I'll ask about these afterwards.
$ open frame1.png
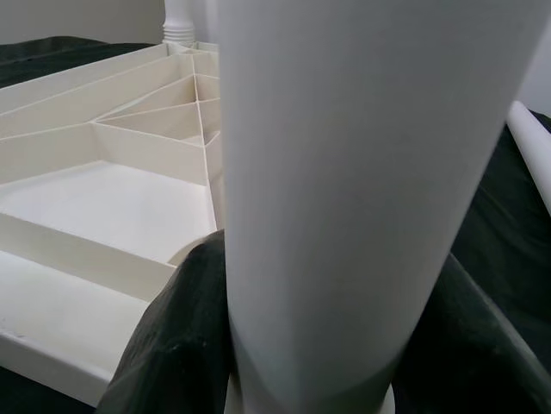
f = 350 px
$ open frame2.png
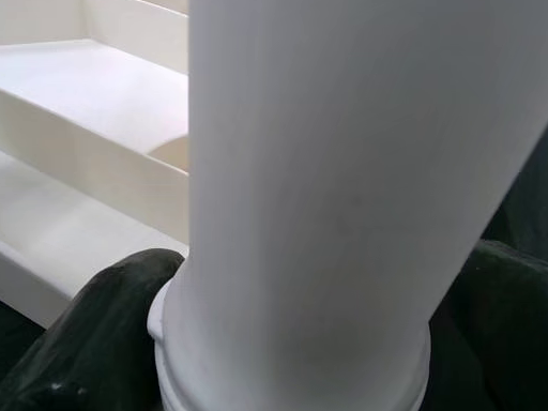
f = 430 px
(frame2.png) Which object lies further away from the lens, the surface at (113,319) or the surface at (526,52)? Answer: Of the surface at (113,319) and the surface at (526,52), the camera is farther from the surface at (113,319).
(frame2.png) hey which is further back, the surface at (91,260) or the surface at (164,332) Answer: Between the surface at (164,332) and the surface at (91,260), the one that lies farther from the camera is the surface at (91,260).
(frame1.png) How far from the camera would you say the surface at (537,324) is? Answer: The camera is separated from the surface at (537,324) by 17.1 centimetres.
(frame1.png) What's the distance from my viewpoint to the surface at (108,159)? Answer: The surface at (108,159) lies at roughly 25.5 centimetres from the camera.
